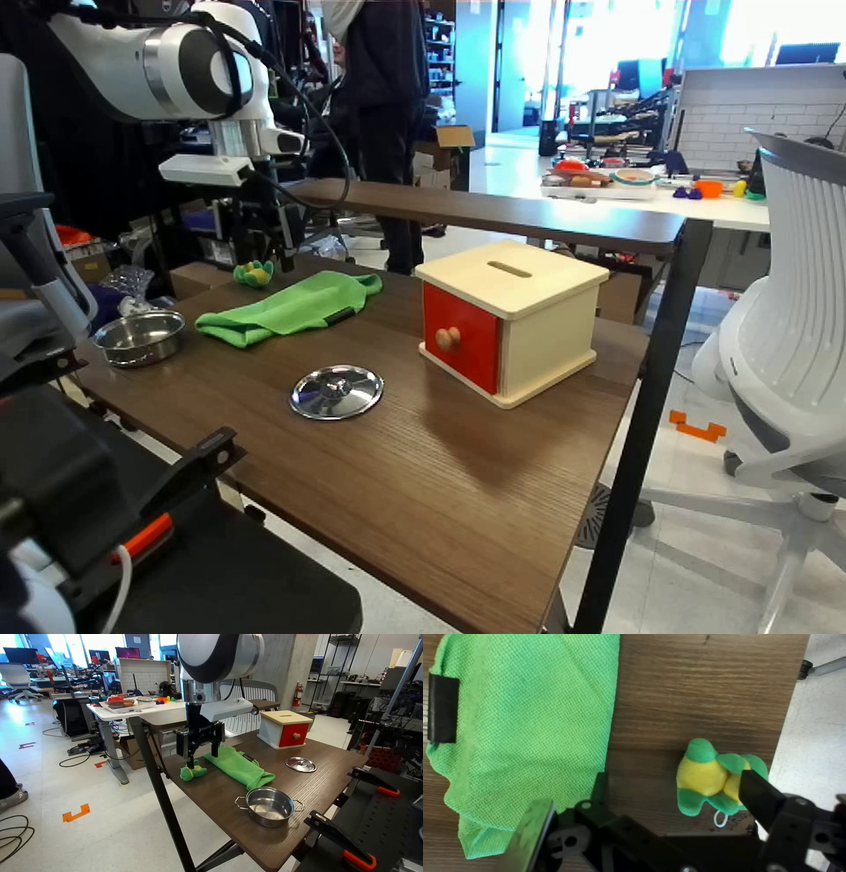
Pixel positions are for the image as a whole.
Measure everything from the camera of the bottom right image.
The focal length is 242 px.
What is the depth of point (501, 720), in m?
0.162
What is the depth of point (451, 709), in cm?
17.8
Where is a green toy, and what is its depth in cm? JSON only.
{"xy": [714, 779], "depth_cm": 16.2}
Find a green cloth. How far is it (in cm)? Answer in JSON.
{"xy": [532, 726], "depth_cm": 17.1}
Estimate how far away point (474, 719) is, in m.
0.165
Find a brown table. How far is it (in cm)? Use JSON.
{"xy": [697, 700], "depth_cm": 18.0}
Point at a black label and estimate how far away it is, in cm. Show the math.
Position in the image: (442, 707)
Endpoints: (441, 742), (444, 677)
Size in the image = √((444 - 441)² + (742 - 677)²) = 65 px
Real size ≈ 4.9 cm
Distance from the camera = focal length · real size / size in the image = 242 · 4.9 / 65 = 18.2 cm
